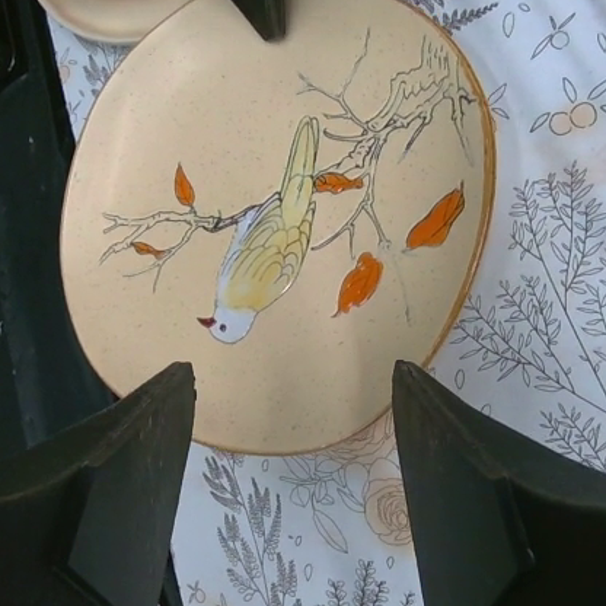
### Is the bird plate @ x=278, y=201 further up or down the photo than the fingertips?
up

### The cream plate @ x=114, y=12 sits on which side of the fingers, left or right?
left

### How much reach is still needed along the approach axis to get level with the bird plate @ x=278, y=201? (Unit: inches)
4.5

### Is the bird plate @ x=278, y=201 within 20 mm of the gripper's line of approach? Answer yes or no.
no

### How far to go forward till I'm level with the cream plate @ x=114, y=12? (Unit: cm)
22.1

